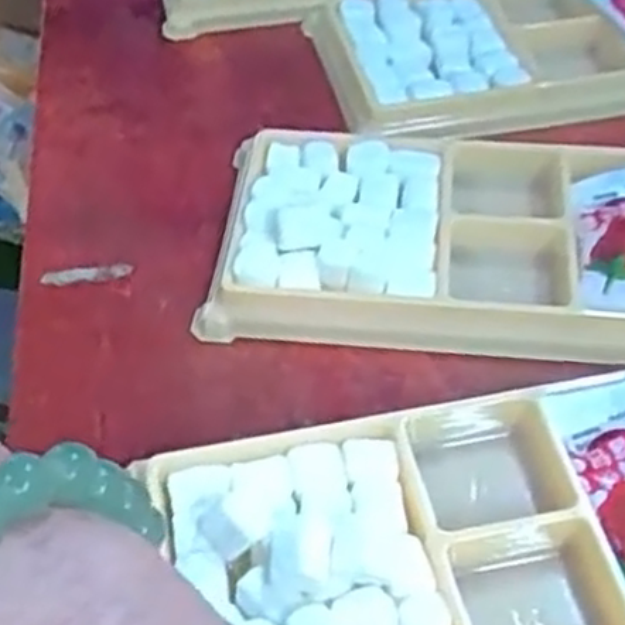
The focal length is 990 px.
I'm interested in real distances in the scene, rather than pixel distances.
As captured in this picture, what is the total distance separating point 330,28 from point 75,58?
0.299ft

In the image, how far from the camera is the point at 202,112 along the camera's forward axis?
13.09 inches

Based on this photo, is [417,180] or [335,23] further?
[335,23]

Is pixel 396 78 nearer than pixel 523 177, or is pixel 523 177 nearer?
pixel 523 177

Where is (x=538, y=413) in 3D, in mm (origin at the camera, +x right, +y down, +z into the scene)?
(52, 24, 230)

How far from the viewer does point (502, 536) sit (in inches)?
8.24

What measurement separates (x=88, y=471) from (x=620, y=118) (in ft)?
0.753

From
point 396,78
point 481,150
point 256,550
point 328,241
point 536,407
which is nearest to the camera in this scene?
point 256,550

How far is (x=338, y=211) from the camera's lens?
0.915 ft

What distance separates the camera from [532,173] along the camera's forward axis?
0.299m

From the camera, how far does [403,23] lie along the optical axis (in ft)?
1.110

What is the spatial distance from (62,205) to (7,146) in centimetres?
40.8

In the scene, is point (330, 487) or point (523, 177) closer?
point (330, 487)

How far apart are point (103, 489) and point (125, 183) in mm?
156

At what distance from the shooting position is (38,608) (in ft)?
0.459

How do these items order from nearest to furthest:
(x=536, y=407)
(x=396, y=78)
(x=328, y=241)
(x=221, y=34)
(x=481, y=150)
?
1. (x=536, y=407)
2. (x=328, y=241)
3. (x=481, y=150)
4. (x=396, y=78)
5. (x=221, y=34)

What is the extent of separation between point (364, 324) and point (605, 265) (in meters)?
0.067

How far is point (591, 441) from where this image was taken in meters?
0.223

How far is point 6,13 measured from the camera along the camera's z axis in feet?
2.597

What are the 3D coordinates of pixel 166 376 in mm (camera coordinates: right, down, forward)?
(-39, 17, 266)

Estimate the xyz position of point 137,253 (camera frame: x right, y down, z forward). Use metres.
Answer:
(-0.050, -0.017, 0.285)

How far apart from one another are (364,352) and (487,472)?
4.8 cm

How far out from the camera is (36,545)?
14.9cm
